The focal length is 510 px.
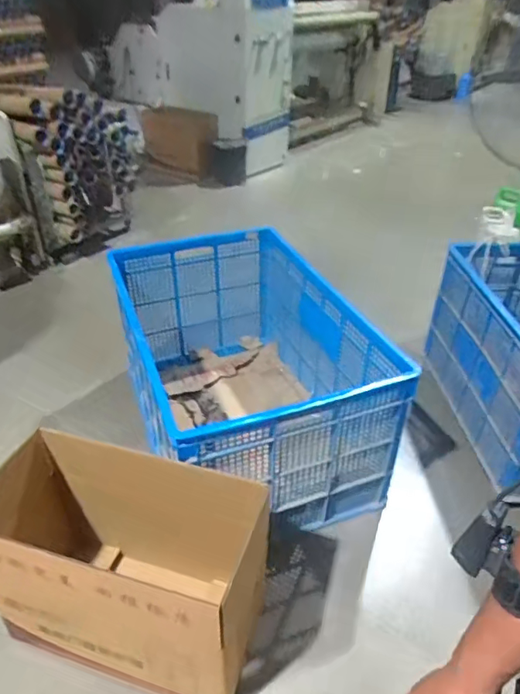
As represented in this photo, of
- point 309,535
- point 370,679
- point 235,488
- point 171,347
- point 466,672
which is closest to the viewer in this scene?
point 466,672

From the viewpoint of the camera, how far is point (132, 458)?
1.181 metres

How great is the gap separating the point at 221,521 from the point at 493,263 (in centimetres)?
158.4

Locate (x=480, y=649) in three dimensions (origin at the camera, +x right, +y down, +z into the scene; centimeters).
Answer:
(19.2, 26.4, 44.6)

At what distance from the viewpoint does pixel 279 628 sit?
1336mm

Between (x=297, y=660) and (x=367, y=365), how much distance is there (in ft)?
2.583

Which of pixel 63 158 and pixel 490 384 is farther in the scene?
pixel 63 158

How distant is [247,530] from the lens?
121.6cm

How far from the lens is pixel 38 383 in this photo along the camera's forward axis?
201.7 centimetres

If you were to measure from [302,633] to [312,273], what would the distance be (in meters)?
1.049

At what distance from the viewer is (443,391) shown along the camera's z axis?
1.922 m

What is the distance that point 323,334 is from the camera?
1.694m

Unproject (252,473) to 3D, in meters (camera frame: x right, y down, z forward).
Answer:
(-0.019, 0.321, 1.298)

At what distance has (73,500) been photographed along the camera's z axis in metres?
1.343

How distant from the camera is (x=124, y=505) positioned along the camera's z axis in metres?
1.316

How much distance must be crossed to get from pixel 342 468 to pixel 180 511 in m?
0.474

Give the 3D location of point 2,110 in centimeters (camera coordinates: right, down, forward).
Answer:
(-123.9, -113.8, 246.5)

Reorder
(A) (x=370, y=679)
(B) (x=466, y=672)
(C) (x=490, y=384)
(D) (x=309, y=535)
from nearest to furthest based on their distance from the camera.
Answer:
1. (B) (x=466, y=672)
2. (A) (x=370, y=679)
3. (D) (x=309, y=535)
4. (C) (x=490, y=384)

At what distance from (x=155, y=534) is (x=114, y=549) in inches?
7.14

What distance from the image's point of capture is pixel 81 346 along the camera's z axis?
6.708 feet

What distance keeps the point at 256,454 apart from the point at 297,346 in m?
0.895

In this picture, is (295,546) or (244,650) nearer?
(244,650)

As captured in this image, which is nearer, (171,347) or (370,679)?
(370,679)
